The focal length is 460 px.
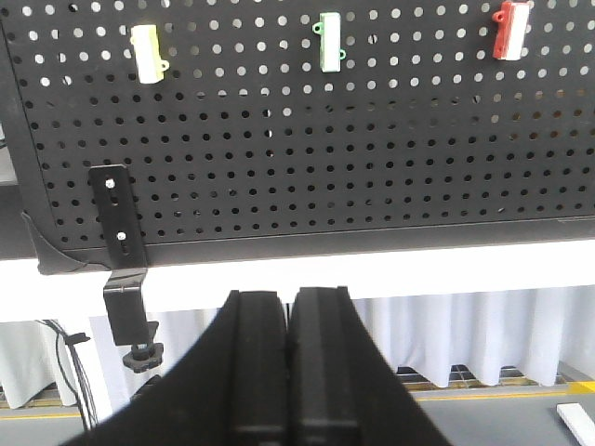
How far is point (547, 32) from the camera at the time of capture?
337mm

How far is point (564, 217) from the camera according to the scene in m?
0.40

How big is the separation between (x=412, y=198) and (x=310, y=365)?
31.5 cm

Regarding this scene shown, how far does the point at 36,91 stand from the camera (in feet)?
1.11

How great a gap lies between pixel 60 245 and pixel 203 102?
0.18 metres

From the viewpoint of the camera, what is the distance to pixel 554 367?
1.32 m

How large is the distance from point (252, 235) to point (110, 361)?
50.6 centimetres

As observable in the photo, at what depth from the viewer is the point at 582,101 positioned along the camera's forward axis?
0.36 m

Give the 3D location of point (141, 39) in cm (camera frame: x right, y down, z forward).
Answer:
(-9.7, -11.0, 31.0)

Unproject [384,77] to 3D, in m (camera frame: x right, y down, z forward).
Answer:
(0.073, -0.094, 0.343)

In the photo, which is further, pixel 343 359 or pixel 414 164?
pixel 414 164

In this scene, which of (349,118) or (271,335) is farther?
(349,118)

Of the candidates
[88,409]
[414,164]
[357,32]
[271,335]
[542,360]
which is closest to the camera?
[271,335]

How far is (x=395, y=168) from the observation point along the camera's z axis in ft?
1.21

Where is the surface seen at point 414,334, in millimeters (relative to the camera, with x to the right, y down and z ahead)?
(373, 383, 1343)

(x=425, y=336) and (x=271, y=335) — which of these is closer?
(x=271, y=335)

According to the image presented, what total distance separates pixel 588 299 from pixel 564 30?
3.990 feet

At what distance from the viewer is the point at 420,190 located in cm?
37.7

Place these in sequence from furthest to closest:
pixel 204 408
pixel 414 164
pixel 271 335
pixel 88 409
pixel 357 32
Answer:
pixel 88 409 → pixel 414 164 → pixel 357 32 → pixel 271 335 → pixel 204 408

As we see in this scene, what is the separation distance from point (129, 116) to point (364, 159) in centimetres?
18.4

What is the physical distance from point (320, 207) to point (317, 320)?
11.23 inches

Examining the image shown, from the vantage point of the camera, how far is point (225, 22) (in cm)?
32.3

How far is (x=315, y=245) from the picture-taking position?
15.54 inches
